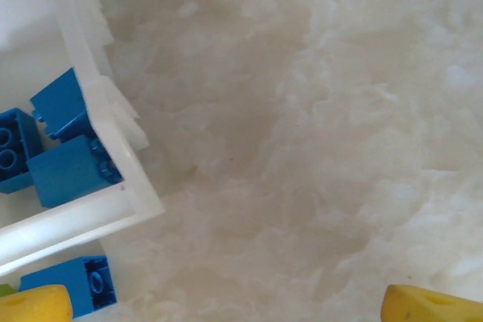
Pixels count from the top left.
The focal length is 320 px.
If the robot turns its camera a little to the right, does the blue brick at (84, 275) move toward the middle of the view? No.
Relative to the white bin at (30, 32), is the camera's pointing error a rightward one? Yes.
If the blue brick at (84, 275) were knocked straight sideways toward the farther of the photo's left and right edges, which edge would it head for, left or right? Right.
